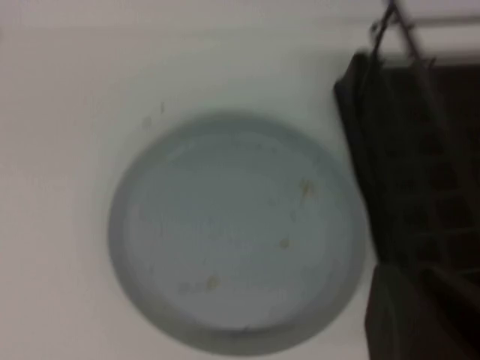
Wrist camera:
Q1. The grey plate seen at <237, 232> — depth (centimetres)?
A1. About 32.9 cm.

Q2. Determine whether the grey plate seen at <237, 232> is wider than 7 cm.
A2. Yep.

